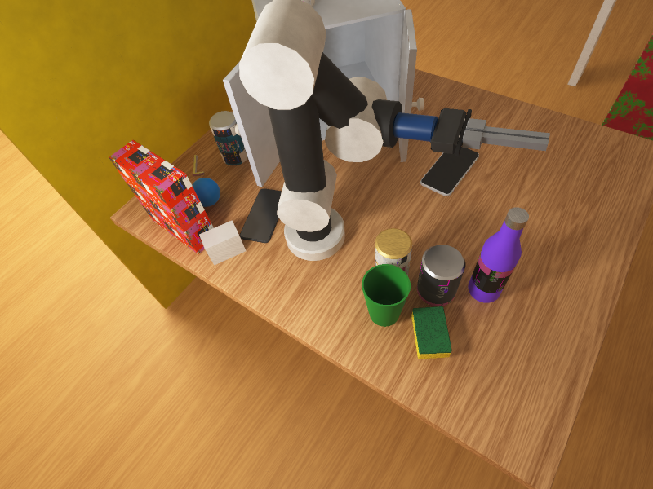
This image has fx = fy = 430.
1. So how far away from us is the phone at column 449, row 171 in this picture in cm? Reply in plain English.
From where the picture was taken, the phone at column 449, row 171 is about 98.8 centimeters away.
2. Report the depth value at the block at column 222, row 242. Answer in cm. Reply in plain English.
The block at column 222, row 242 is at a depth of 86.6 centimeters.
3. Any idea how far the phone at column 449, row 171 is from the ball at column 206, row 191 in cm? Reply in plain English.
The vector from the phone at column 449, row 171 to the ball at column 206, row 191 has a length of 55.3 centimeters.
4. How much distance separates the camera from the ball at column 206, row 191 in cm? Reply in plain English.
The z-distance from the camera to the ball at column 206, row 191 is 95.2 centimeters.
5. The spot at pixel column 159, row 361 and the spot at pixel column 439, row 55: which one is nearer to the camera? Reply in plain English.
From the camera's viewpoint, the closer of the spot at pixel column 159, row 361 and the spot at pixel column 439, row 55 is the spot at pixel column 159, row 361.
